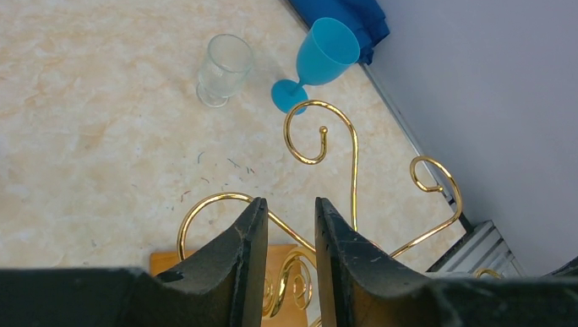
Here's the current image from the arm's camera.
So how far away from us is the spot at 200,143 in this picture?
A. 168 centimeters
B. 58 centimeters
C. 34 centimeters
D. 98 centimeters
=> B
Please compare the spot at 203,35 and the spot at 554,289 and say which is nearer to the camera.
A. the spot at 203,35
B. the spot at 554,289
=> B
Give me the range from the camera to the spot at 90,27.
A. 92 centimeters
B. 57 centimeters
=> B
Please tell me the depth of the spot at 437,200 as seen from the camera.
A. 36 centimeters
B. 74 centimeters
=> B
